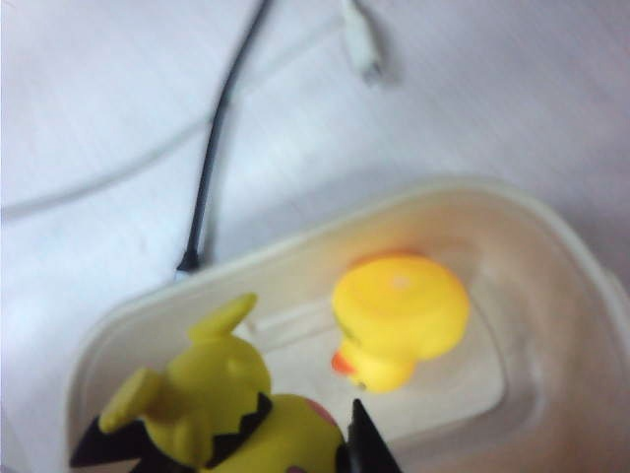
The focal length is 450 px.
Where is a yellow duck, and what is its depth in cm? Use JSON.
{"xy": [399, 304], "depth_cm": 15.3}
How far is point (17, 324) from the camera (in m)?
0.233
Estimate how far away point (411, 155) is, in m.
0.194
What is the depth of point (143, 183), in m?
0.226
